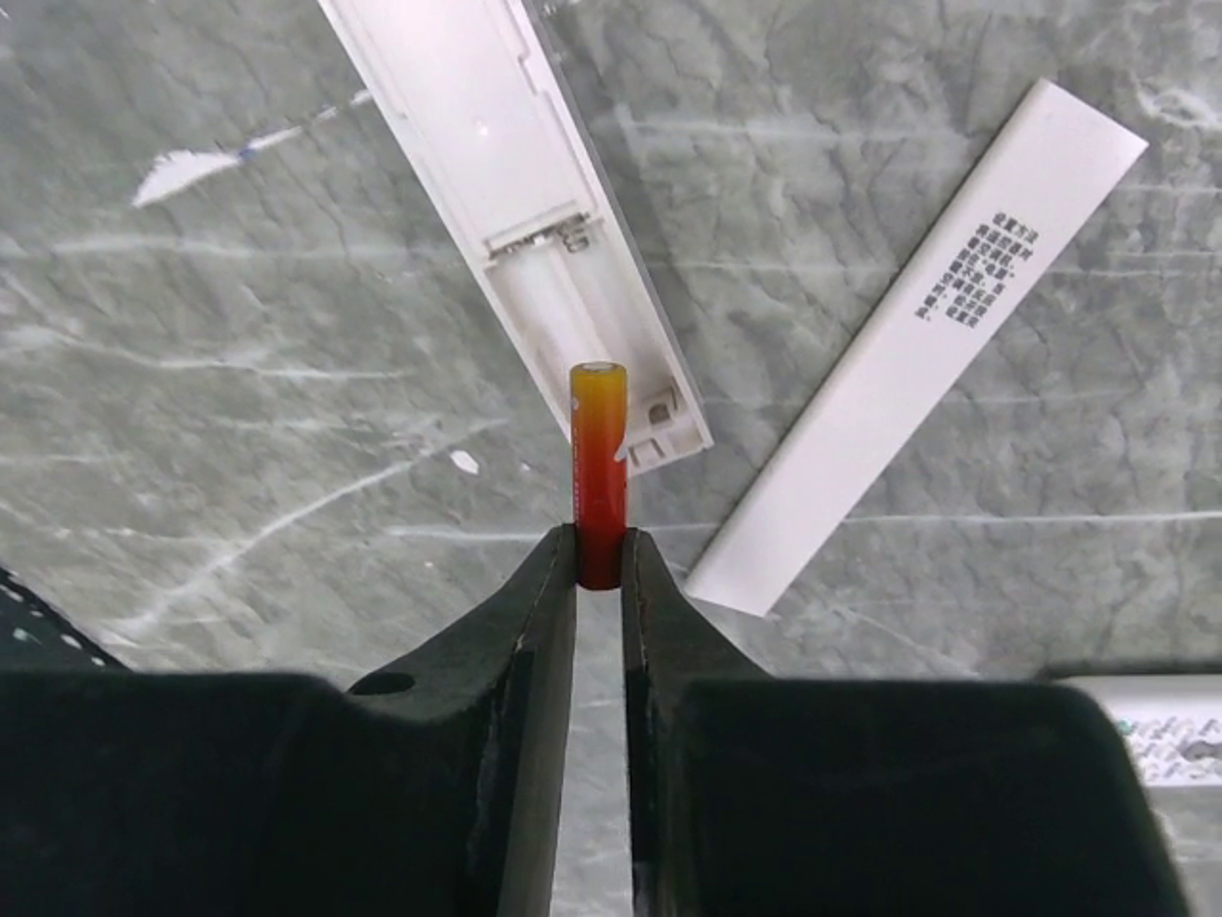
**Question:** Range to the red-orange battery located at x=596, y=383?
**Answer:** Roughly 5.0 inches from the viewpoint.

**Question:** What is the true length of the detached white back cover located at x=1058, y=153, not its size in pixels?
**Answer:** It's 5.9 inches long.

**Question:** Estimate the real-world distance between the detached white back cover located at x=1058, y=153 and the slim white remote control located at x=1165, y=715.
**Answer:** Roughly 7.6 inches in a straight line.

